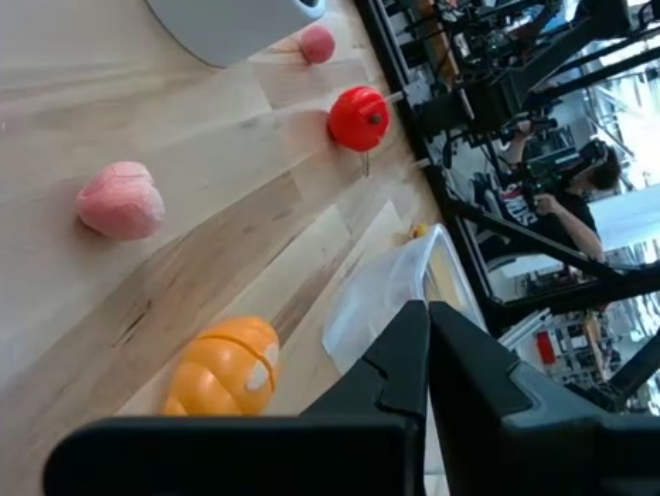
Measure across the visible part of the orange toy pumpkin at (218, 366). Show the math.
True size ≈ 4.2 cm
Endpoints: (179, 366), (276, 366)
Apparent size = 276 - 179 = 97 px
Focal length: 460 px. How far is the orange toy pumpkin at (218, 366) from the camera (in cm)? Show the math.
Depth = focal length * true size / apparent size = 460 * 4.2 / 97 = 19.9 cm
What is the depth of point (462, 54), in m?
1.648
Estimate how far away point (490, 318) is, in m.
0.795
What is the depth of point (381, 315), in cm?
29.2
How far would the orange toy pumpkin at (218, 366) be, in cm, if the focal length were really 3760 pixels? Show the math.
Depth = focal length * true size / apparent size = 3760 * 4.2 / 97 = 162.8 cm
